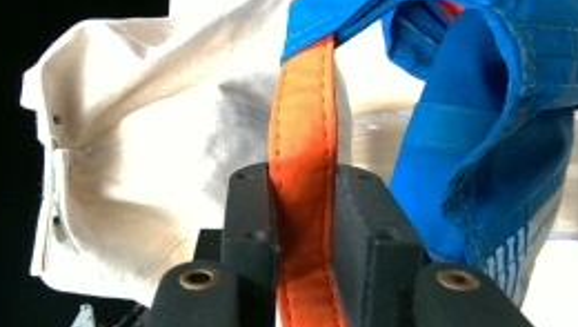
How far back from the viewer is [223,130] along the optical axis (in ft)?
0.697

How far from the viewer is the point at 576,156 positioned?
28.3cm

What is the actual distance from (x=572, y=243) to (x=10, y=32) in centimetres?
125.6

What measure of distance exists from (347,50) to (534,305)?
237mm

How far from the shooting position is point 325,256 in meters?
0.111

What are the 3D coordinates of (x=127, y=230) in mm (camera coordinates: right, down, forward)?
(-75, 31, 219)

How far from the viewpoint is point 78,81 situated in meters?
0.213

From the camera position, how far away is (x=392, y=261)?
0.253 feet

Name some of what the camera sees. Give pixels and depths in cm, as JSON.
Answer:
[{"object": "white cap", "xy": [132, 163], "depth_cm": 21.8}]

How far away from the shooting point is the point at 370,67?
1.299 ft

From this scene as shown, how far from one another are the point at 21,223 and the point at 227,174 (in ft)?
3.810

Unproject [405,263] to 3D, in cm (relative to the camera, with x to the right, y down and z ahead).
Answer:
(1.8, 1.6, 7.7)

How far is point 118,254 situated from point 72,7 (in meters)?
1.236

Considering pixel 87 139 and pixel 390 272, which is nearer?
pixel 390 272

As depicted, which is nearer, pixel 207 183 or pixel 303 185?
pixel 303 185

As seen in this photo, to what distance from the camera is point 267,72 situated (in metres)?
0.224

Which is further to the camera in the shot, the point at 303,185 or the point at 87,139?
the point at 87,139

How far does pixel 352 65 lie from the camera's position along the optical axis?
0.410 meters
